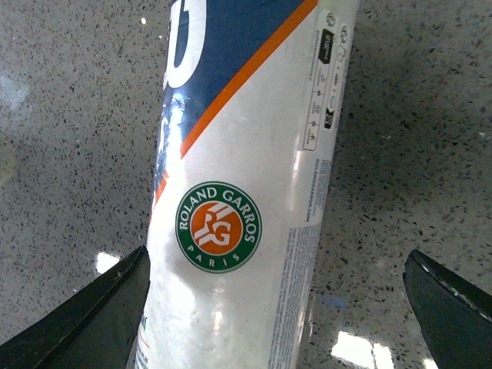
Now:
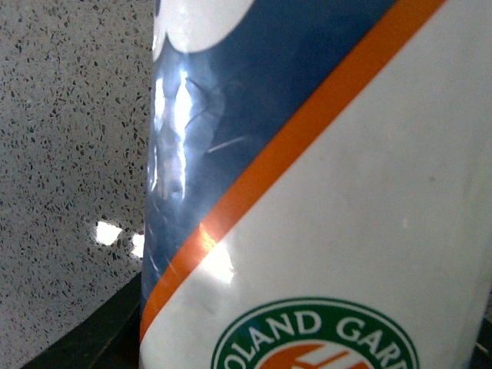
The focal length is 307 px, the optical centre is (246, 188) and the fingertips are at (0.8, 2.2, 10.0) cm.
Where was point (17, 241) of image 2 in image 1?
[60, 231]
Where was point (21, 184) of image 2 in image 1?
[66, 187]
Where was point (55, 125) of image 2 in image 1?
[96, 142]
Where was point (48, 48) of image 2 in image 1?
[94, 88]
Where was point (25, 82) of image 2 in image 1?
[75, 112]
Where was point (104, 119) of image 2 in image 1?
[133, 135]
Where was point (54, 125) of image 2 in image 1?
[95, 142]
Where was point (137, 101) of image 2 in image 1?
[157, 122]
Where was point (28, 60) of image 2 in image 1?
[79, 97]
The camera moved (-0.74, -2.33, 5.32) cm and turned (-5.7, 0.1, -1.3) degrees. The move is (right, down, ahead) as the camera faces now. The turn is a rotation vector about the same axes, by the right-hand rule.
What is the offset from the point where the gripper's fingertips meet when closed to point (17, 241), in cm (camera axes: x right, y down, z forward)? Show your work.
In image 1: (60, 231)
Lens distortion: small
Without the rotation = (60, 231) rotated by (5.7, -0.1, 1.3) degrees = (60, 196)
Parallax in y = 196 - 241 = -45 px
Pixels from centre = 196 - 188 = 8 px
Depth = (focal length * move down - pixels from centre * move ahead) / parallax = (307 * (-2.33) - 8 * 5.32) / (-45) = (-715.31 - 42.56) / (-45) = -757.87 / (-45) = 16.8 cm
Right of the camera: about -12.7 cm
Down from the camera: about 2.9 cm
Offset = (right, down, depth) - fingertips = (-12.7, 2.9, 16.8) - (0.8, 2.2, 10.0) = (-13.5, 0.7, 6.8) cm
Between the fingers? no
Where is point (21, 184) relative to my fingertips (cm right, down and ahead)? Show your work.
In image 1: (66, 187)
Lens distortion: small
Without the rotation = (66, 187) rotated by (5.7, -0.1, 1.3) degrees = (65, 152)
Parallax in x = 65 - 21 = 44 px
Pixels from centre = 65 - 246 = -181 px
Depth = (focal length * move right - pixels from centre * move ahead) / parallax = (307 * (-0.74) - (-181) * 5.32) / 44 = (-227.18 - (-962.92)) / 44 = 735.74 / 44 = 16.7 cm
Right of the camera: about -12.4 cm
Down from the camera: about -0.2 cm
Offset = (right, down, depth) - fingertips = (-12.4, -0.2, 16.7) - (0.8, 2.2, 10.0) = (-13.2, -2.4, 6.7) cm
Between the fingers? no
